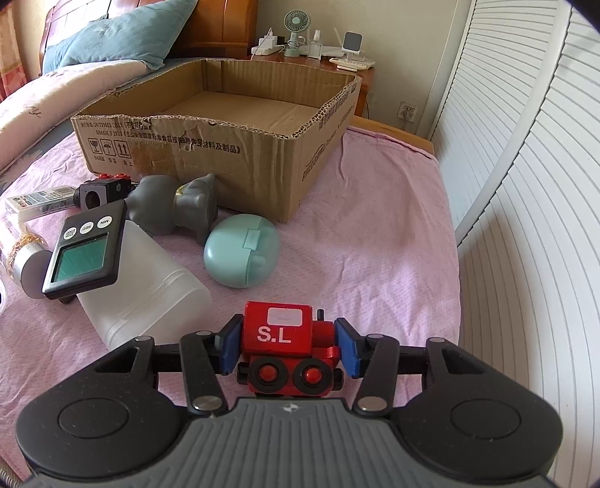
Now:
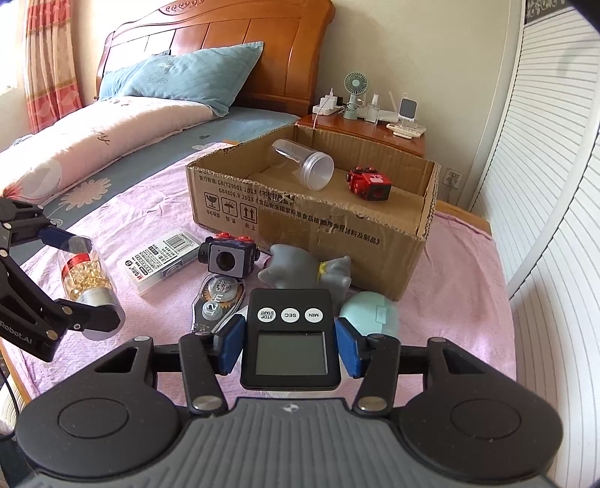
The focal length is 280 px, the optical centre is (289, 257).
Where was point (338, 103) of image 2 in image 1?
[279, 43]
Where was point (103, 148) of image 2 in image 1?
[35, 122]
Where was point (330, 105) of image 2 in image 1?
[269, 44]
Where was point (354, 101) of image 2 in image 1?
[295, 39]
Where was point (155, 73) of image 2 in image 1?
[91, 38]
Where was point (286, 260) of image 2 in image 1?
[140, 188]
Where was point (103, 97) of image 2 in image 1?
[46, 72]
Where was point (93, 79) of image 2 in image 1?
[37, 57]
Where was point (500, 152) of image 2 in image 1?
[457, 84]
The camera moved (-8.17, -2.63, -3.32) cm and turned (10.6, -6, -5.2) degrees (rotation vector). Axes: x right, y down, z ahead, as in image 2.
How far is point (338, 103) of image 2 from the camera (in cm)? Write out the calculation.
Match in image 1: (279, 43)
Lens distortion: too large to triangulate
Depth by eye ≈ 108.7 cm
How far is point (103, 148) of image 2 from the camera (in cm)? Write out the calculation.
Match in image 1: (35, 122)
Lens distortion: too large to triangulate
Depth by eye ≈ 59.6 cm
